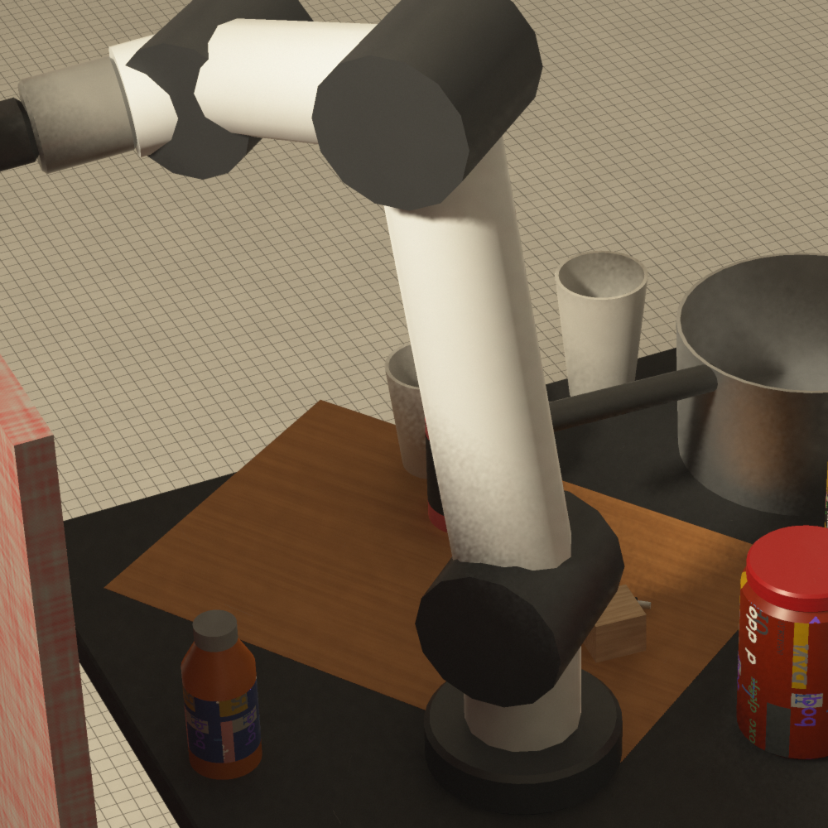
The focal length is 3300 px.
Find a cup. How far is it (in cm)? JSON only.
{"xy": [600, 318], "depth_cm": 258.2}
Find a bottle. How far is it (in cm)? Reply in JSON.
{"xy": [220, 700], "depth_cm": 224.0}
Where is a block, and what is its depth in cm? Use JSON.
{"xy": [618, 628], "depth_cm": 236.3}
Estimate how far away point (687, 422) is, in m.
2.543
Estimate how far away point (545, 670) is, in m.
2.163
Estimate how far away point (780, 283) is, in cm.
262.2
